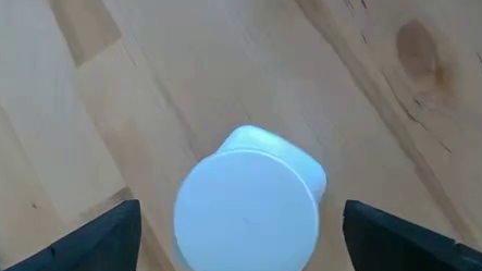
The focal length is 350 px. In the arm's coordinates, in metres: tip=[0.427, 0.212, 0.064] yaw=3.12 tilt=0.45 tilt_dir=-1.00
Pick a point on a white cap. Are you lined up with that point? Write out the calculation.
White cap: at (246, 223)
Going straight down, the gripper lands at: (248, 213)
Error right in the picture ≈ 0.002 m
Error up in the picture ≈ 0.000 m
Picture right, in the arm's axes = (cos(yaw), sin(yaw)) = (cos(3.12), sin(3.12)) = (-1.000, 0.022)
Picture up, in the arm's axes = (-sin(yaw), cos(yaw)) = (-0.022, -1.000)
Move = error right × picture right + error up × picture up = 0.002 × (-1.000, 0.022) + 0.000 × (-0.022, -1.000) = (-0.002, 0.000) m
Target = tip + move = (0.427, 0.212) + (-0.002, 0.000) = (0.425, 0.212) m
Distance to move = √((-0.002)² + 0.000²) = 0.002 m
Lined up (within 0.02 m)? 0.002 < 0.02, so yes
